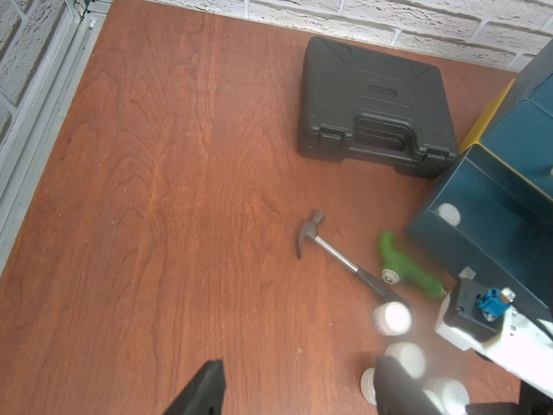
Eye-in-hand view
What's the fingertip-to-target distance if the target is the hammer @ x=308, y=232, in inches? I'd put it at 9.9 inches.
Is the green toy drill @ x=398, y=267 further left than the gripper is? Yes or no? no
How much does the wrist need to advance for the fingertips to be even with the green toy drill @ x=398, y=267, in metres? About 0.220 metres, forward only.
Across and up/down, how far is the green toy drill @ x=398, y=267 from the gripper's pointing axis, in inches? Go 5.0 inches right and 5.0 inches down.
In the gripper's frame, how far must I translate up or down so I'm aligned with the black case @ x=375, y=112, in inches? It's 1.6 inches up.
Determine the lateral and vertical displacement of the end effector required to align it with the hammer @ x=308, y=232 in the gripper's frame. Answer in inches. It's 0.3 inches right and 3.4 inches down.
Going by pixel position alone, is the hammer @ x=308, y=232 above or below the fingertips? In the camera image, the hammer @ x=308, y=232 is above the fingertips.
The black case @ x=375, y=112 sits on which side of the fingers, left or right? Confirmed: right.
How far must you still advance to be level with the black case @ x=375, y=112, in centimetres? Roughly 33.7 centimetres.
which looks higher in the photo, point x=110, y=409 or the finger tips In the photo, the finger tips appear higher than point x=110, y=409.
